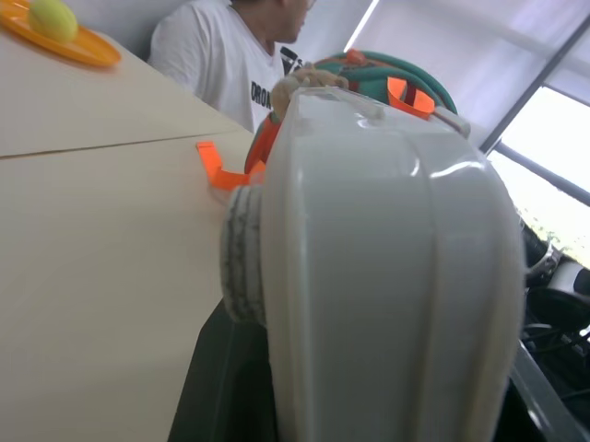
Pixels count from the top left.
**Question:** Looking at this photo, what's the depth of point (242, 351)? A rough figure will do.
**Answer:** About 63 millimeters

**Question:** What depth does the camera see point (241, 336) at? A rough figure will do.
**Answer:** About 64 millimeters

**Question:** For this image, determine the depth of point (208, 57). A rough figure will do.
**Answer:** About 869 millimeters

